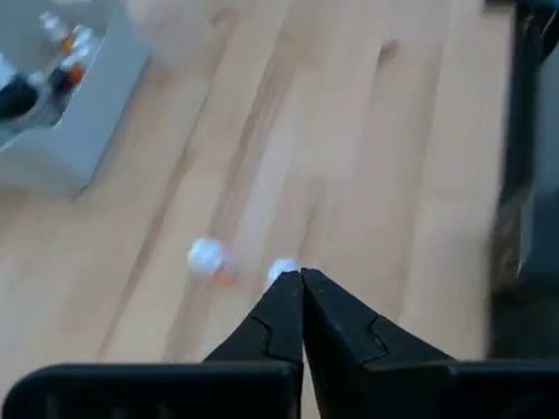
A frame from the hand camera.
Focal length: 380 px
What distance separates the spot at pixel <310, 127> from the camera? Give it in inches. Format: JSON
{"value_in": 11.7}
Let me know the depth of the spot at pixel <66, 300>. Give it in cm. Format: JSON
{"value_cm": 28.1}
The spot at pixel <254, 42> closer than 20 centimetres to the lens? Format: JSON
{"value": false}
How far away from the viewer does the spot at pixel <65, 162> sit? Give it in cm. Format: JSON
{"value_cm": 28.9}
